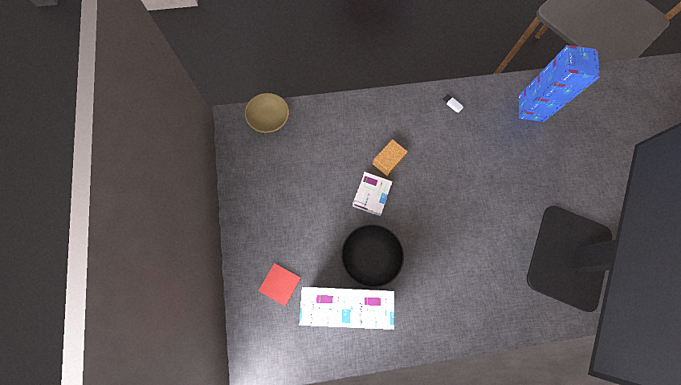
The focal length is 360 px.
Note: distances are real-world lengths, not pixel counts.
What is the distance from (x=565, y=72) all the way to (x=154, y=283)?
89.6cm

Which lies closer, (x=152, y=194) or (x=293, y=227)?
(x=152, y=194)

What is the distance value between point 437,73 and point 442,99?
1.111 m

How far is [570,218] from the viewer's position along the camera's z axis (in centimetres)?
89.1

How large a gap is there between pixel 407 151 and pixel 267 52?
1391mm

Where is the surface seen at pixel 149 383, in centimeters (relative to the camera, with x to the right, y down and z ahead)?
(-25.5, 25.6, 48.1)

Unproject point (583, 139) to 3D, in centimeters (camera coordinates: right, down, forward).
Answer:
(64.9, -14.1, 96.2)

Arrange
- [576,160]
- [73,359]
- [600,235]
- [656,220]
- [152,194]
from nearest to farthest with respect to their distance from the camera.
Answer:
1. [73,359]
2. [152,194]
3. [656,220]
4. [600,235]
5. [576,160]

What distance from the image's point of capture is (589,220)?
35.10 inches

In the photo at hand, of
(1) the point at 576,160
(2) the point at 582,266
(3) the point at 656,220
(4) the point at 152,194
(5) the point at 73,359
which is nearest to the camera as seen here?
(5) the point at 73,359

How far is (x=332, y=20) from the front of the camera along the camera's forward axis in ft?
6.726

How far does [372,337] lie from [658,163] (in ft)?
2.236

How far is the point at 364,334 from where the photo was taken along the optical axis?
31.90 inches

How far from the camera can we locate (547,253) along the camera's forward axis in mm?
865

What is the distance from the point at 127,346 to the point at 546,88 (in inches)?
37.73

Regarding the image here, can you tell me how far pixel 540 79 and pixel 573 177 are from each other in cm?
26.8

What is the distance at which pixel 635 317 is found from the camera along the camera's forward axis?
61.6 centimetres

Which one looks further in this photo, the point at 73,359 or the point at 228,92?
the point at 228,92

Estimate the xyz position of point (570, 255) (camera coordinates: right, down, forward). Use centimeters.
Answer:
(55.3, 15.2, 86.6)

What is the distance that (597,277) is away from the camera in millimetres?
854

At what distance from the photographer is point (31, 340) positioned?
1545 mm

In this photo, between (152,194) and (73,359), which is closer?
(73,359)

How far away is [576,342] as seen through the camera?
128.4 centimetres
